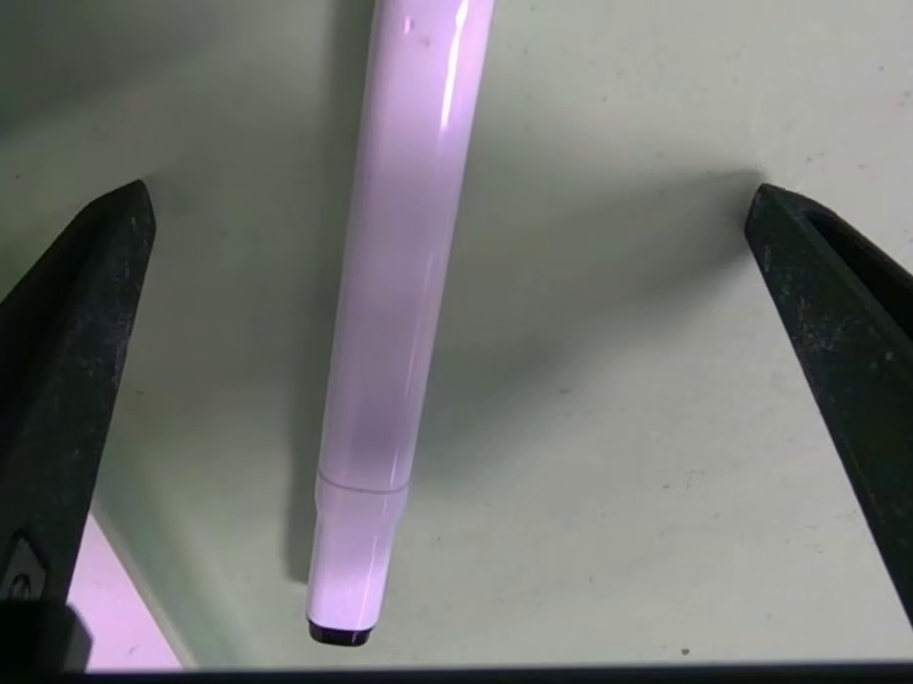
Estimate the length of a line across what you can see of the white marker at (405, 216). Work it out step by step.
True size ≈ 1.6 cm
Edges: (349, 210), (455, 223)
Size in pixels = sqrt((455 - 349)^2 + (223 - 210)^2) = 107 px
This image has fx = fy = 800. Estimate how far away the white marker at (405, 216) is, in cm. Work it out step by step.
Depth = focal length * true size / size in pixels = 800 * 1.6 / 107 = 12.0 cm
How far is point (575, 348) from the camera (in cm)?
13.5
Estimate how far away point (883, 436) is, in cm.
8.6
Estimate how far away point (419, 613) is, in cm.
15.5
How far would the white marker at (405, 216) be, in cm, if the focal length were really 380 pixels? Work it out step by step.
Depth = focal length * true size / size in pixels = 380 * 1.6 / 107 = 5.7 cm
